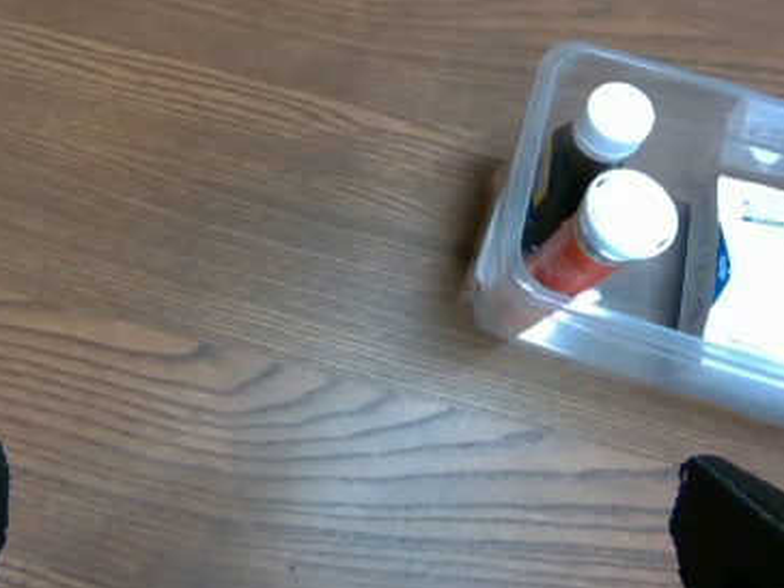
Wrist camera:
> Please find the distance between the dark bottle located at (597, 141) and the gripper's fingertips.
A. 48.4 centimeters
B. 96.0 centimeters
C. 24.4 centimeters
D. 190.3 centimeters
C
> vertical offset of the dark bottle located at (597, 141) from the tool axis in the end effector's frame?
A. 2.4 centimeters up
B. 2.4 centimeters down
B
